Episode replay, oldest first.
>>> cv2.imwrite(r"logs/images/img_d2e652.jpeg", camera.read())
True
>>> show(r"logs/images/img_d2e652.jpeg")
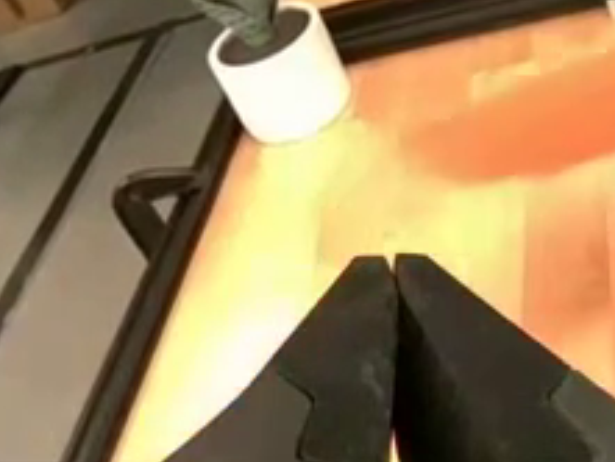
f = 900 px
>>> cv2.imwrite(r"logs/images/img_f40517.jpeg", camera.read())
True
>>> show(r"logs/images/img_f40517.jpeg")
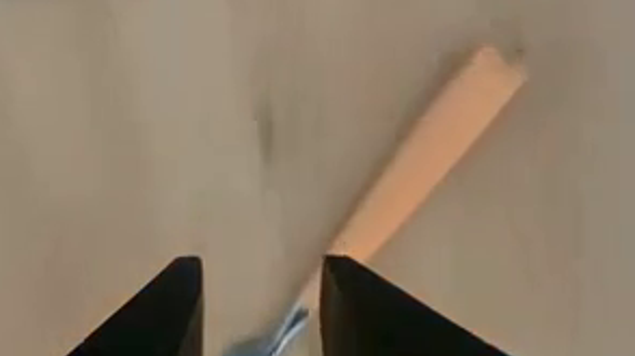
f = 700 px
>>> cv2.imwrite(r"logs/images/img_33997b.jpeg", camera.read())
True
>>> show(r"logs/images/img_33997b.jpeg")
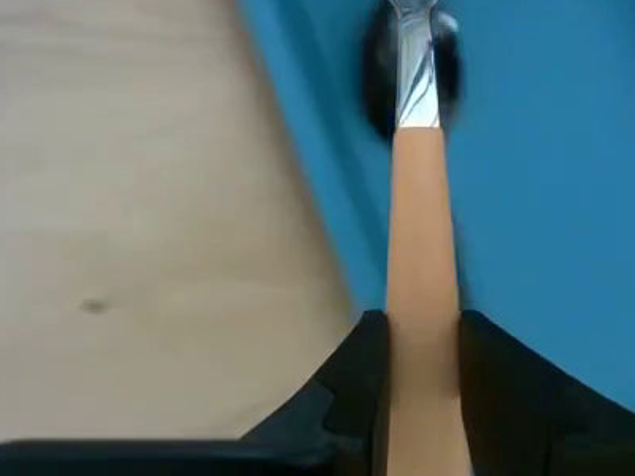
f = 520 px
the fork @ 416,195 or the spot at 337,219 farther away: the spot at 337,219
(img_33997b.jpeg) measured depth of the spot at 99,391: 164 mm
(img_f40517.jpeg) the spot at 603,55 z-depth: 251 mm
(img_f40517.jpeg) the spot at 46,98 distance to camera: 259 mm
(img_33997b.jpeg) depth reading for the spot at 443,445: 91 mm
